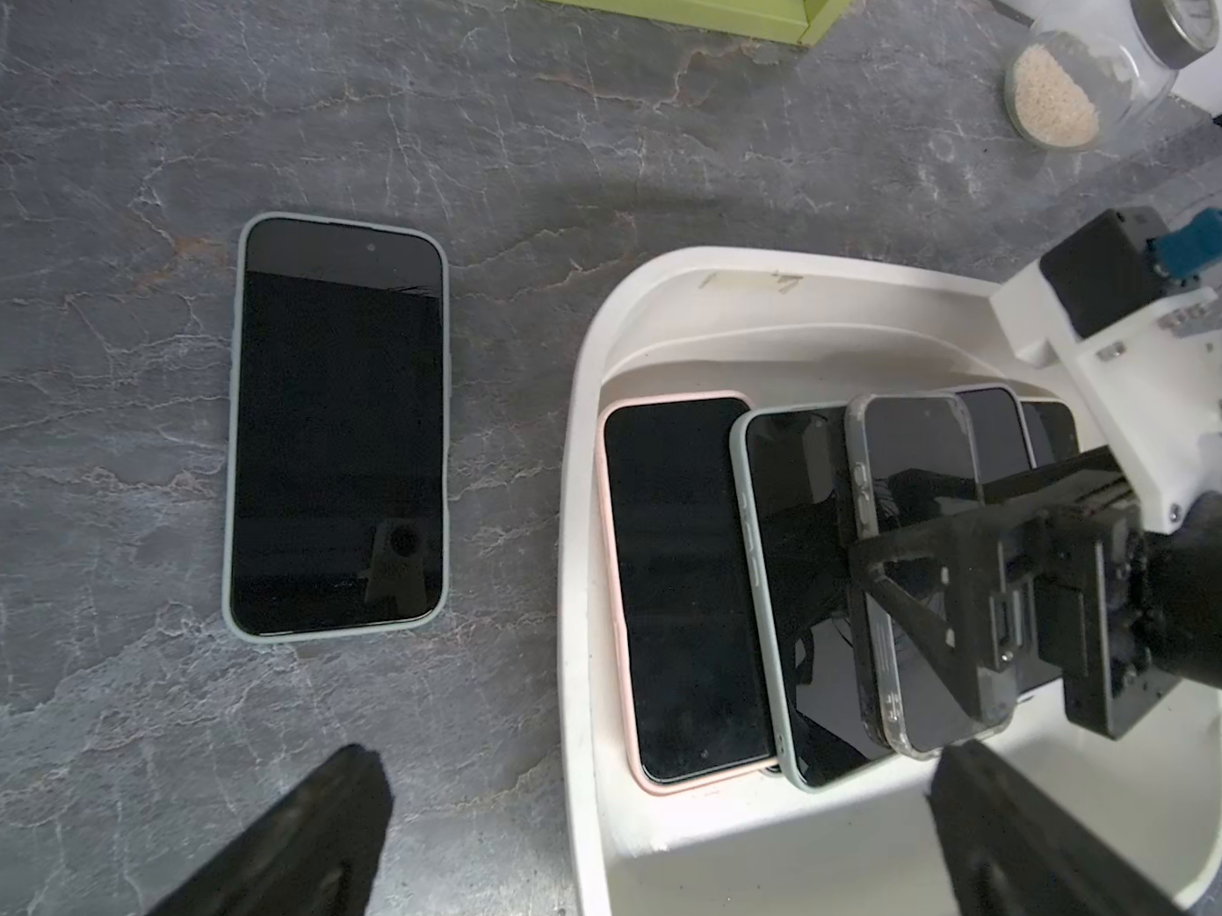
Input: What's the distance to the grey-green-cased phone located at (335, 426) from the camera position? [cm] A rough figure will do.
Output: 23 centimetres
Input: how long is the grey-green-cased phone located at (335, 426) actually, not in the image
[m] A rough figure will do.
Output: 0.15 metres
